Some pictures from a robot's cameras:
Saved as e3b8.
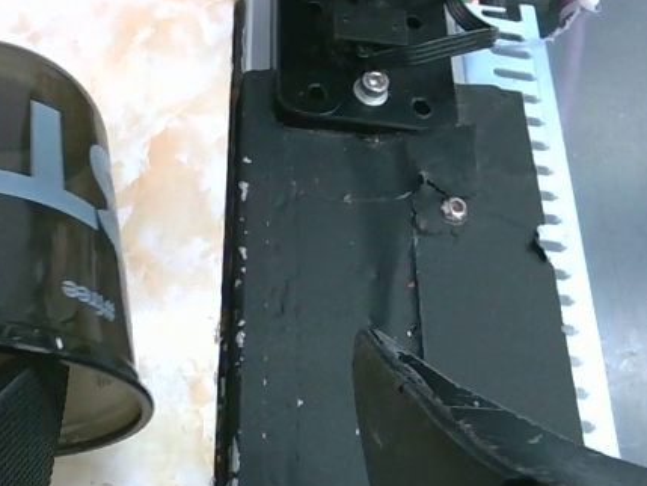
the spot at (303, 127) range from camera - 0.244 m
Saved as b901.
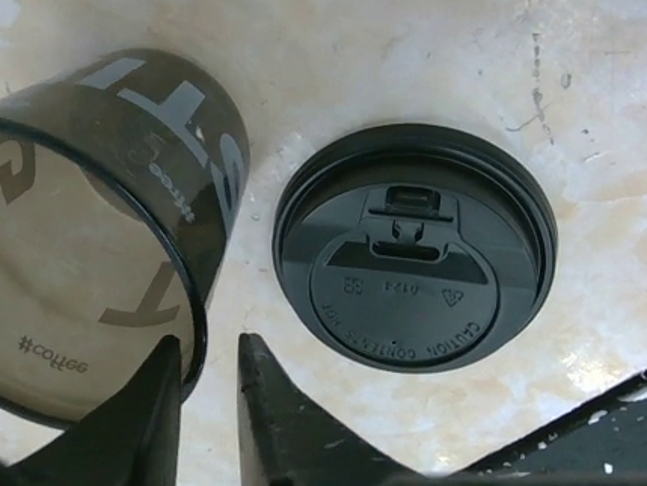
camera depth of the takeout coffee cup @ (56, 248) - 0.194 m
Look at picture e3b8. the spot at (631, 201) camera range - 0.277 m
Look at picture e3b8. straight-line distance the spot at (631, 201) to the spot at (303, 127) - 0.132 m
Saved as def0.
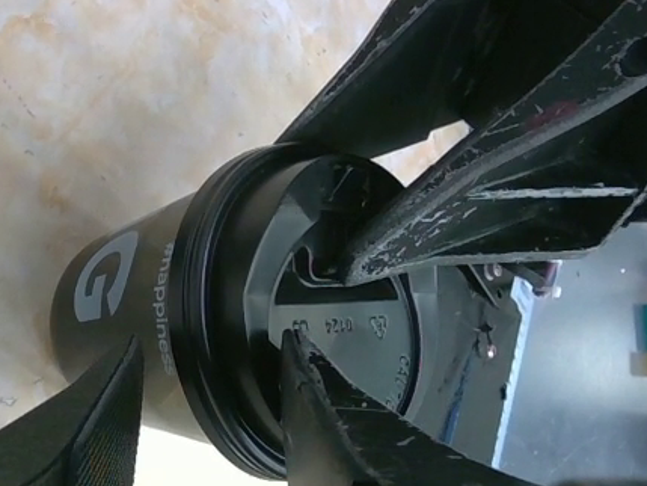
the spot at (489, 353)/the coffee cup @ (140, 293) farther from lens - the spot at (489, 353)
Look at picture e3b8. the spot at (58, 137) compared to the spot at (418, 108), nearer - the spot at (58, 137)
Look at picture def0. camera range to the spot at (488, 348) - 0.450 m
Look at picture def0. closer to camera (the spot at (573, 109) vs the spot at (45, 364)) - the spot at (573, 109)
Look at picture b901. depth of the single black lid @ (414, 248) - 0.206 m
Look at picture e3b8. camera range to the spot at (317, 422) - 0.203 m
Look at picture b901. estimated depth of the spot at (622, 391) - 0.245 m
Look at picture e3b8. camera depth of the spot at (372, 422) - 0.131 m
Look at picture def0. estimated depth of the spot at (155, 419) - 0.160 m
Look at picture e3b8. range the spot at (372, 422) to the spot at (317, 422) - 0.076 m
